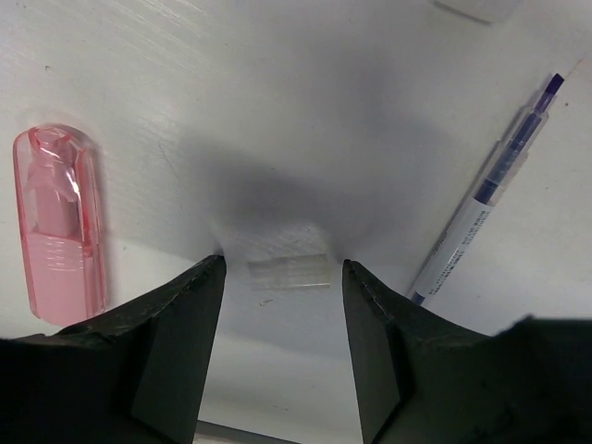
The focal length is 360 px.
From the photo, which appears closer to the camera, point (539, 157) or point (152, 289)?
point (539, 157)

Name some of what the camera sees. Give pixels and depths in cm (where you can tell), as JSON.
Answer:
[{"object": "small clear cap", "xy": [289, 274]}, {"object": "pink highlighter", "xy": [57, 222], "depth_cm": 12.5}]

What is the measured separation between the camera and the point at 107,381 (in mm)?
60

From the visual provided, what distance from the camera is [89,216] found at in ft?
0.43

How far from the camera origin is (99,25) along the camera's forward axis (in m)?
0.10

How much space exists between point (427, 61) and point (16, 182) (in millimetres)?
138

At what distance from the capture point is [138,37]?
10.3cm

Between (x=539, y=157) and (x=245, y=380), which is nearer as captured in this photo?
(x=539, y=157)

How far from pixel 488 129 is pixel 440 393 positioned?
10.1 centimetres

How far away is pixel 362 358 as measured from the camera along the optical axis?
0.10m

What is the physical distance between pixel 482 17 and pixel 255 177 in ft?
0.28

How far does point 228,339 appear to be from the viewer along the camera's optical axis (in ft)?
0.59

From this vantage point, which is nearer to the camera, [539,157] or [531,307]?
[539,157]

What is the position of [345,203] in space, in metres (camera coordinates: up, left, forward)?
(0.008, -0.019, 0.138)

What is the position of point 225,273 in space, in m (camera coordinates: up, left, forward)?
(-0.020, 0.029, 0.150)

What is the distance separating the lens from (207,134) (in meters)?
0.12

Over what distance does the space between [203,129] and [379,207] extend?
7.0 centimetres

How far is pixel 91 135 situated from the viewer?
119 millimetres
